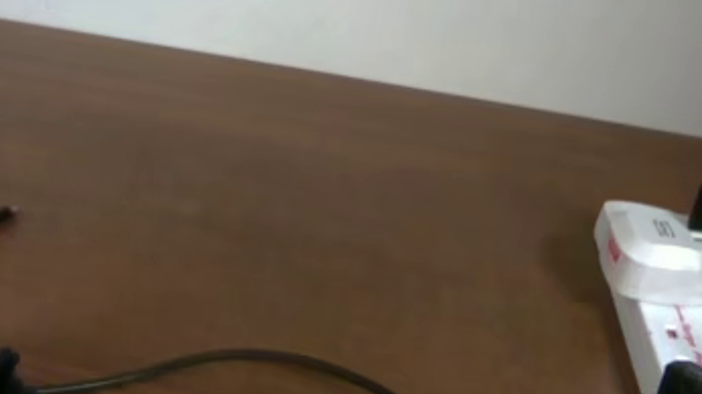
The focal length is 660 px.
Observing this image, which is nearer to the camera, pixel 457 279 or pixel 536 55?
pixel 457 279

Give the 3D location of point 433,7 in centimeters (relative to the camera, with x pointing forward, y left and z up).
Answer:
(58.6, -7.4, 17.2)

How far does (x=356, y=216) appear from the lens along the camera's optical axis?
438mm

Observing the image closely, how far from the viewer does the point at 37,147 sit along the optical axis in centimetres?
45.3

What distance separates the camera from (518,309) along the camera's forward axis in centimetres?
38.2

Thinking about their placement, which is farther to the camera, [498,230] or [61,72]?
[61,72]

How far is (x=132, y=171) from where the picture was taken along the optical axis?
44.5 centimetres

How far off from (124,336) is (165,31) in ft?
1.26

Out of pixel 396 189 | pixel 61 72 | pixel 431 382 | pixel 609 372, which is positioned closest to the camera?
pixel 431 382

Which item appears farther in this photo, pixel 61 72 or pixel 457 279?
pixel 61 72

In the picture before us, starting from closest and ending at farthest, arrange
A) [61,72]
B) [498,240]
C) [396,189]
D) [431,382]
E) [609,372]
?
[431,382] → [609,372] → [498,240] → [396,189] → [61,72]

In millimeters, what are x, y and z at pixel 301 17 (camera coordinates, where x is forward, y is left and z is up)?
(603, 46, 168)

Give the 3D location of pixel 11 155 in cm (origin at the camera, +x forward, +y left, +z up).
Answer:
(44.1, 23.1, 2.8)

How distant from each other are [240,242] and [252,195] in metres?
0.05

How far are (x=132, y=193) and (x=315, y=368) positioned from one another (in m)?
0.18

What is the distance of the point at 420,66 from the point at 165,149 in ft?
0.86

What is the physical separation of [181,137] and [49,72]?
0.516 feet

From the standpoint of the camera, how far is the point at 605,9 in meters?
0.57

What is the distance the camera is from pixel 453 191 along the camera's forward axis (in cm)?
47.9

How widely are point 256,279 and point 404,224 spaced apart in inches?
4.42

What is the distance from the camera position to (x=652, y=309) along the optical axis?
35.4 centimetres

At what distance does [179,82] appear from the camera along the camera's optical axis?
22.49 inches

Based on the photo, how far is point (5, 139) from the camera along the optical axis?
45.4 centimetres
